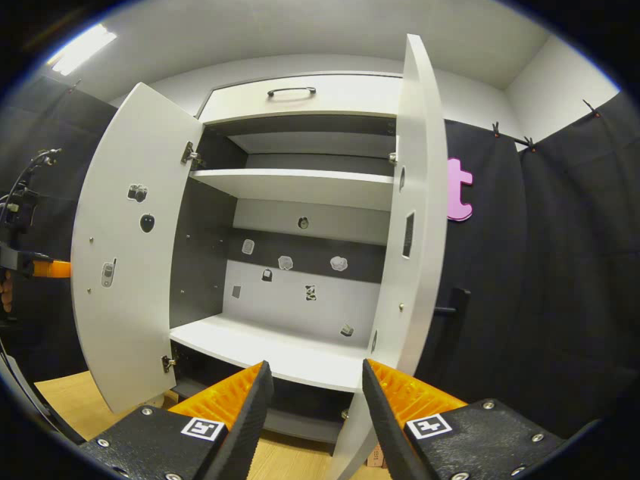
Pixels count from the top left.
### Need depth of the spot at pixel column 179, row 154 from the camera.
Roughly 50.6 cm.

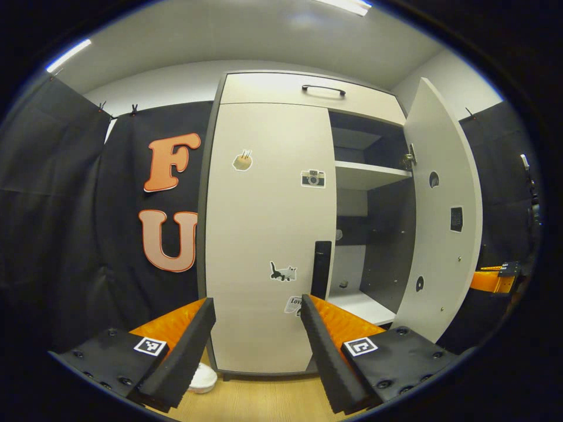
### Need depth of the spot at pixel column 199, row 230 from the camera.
Roughly 33.2 cm.

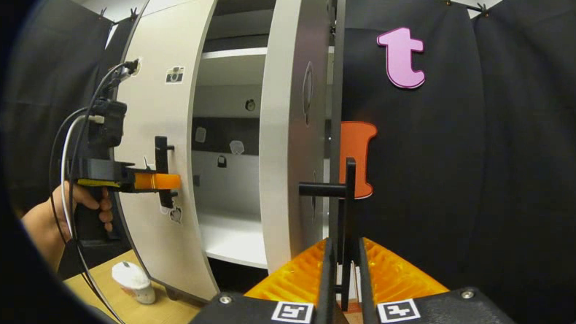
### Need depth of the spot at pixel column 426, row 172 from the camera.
Roughly 80.4 cm.

